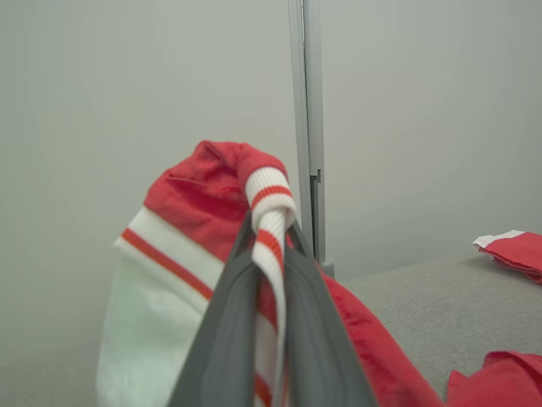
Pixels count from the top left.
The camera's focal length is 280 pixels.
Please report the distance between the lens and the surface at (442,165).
75.1 cm

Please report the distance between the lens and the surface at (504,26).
67.0 cm

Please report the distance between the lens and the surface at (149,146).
57.7 cm

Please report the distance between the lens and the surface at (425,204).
77.6 cm

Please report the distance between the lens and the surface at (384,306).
38.6 cm

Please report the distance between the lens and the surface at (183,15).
52.2 cm

